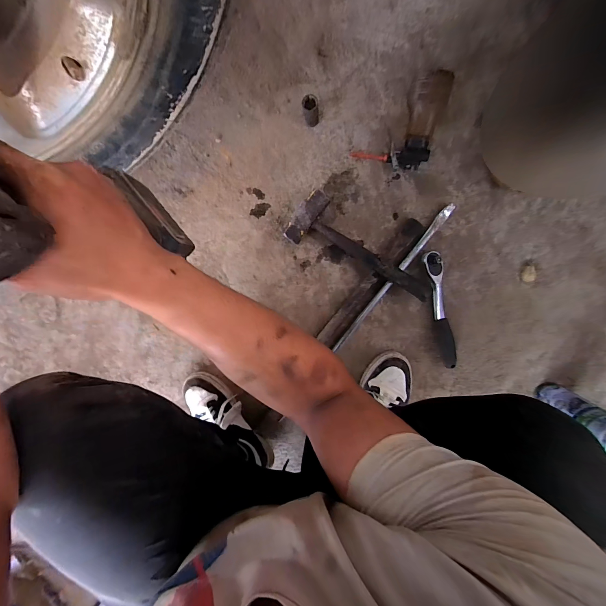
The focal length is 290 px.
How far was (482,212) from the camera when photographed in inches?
22.98

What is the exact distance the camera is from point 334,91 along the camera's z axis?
573 millimetres

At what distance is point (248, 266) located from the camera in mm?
627

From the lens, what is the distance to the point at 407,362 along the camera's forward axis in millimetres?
604

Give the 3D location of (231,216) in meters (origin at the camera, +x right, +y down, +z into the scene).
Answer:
(-0.155, -0.186, 0.616)

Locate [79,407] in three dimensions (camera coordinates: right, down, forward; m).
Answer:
(-0.221, 0.103, 0.282)

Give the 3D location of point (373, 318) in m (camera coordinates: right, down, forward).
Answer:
(0.157, 0.034, 0.641)

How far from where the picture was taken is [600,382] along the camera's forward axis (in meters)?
0.586

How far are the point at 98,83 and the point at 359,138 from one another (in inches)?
17.24

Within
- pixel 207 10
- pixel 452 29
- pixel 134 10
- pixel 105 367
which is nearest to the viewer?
pixel 134 10

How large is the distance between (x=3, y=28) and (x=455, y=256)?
2.475 feet

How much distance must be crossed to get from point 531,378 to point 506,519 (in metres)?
0.591

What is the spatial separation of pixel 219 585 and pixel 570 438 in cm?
31.1

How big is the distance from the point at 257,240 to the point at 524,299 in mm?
567

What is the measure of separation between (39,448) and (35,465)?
1.4 centimetres

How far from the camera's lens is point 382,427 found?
0.250 meters

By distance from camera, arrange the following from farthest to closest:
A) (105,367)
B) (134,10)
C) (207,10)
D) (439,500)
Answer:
(105,367), (207,10), (134,10), (439,500)

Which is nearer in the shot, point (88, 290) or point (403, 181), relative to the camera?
point (88, 290)

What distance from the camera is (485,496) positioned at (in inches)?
7.12

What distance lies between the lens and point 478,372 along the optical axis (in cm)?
63.4

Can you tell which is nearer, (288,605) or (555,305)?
(288,605)

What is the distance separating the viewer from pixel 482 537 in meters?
0.161

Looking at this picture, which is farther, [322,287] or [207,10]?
[322,287]
